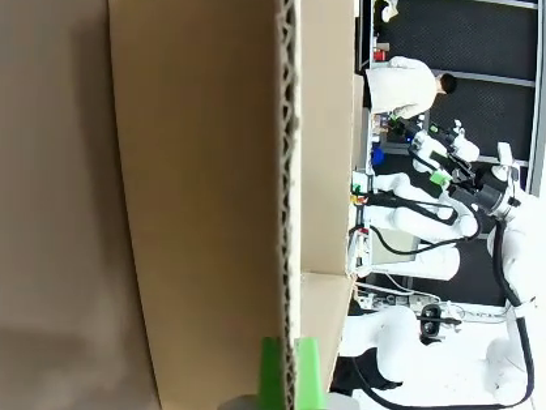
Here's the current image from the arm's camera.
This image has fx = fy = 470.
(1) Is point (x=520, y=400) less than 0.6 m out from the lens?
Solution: No.
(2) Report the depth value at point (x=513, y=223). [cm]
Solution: Around 95.8 cm.
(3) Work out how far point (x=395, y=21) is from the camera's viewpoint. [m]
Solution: Maybe 4.394 m.
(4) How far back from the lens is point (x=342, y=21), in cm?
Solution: It's roughly 47.0 cm from the lens.
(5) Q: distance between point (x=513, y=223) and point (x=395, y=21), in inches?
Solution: roughly 156.5 in
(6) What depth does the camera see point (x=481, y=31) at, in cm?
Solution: Around 417.5 cm.
